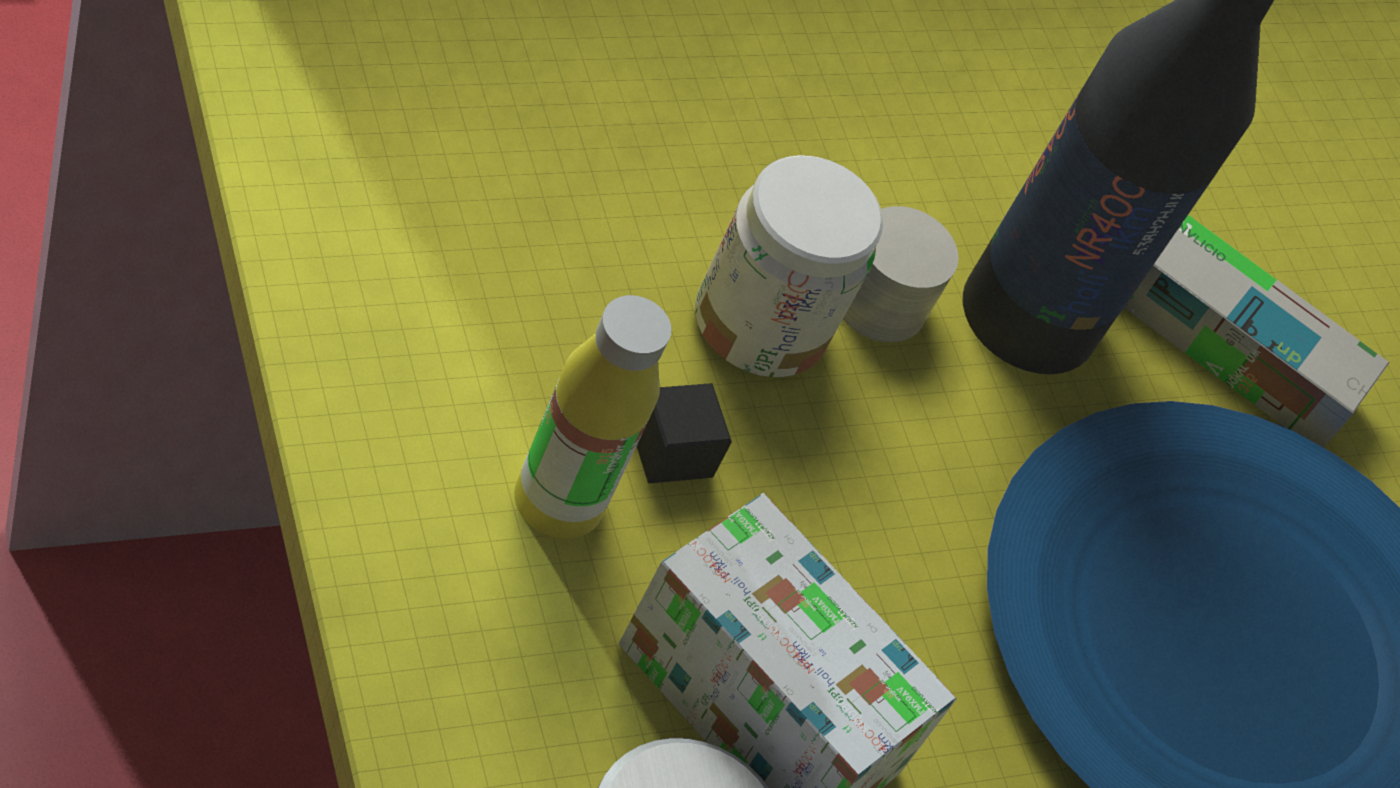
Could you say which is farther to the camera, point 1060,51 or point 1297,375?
point 1060,51

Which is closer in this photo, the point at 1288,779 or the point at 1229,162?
the point at 1288,779

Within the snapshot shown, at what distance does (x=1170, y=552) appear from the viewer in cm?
127.2

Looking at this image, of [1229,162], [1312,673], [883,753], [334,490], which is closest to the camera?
[883,753]

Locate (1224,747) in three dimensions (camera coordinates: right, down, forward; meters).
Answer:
(0.249, 0.168, 1.213)

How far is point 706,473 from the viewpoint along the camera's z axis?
1.22 metres

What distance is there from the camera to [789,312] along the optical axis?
4.000 ft

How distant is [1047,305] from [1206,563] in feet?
0.49

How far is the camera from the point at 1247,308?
52.54 inches

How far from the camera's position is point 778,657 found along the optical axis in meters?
1.09

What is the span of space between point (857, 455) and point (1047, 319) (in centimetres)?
12.2

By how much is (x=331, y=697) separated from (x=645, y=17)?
45.5cm

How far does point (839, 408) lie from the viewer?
4.167 feet

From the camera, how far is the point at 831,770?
1.08 metres

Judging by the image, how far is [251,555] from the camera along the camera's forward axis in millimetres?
2061

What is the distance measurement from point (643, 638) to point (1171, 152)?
33.0cm

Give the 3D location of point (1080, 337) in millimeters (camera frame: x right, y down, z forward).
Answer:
(193, -29, 1298)
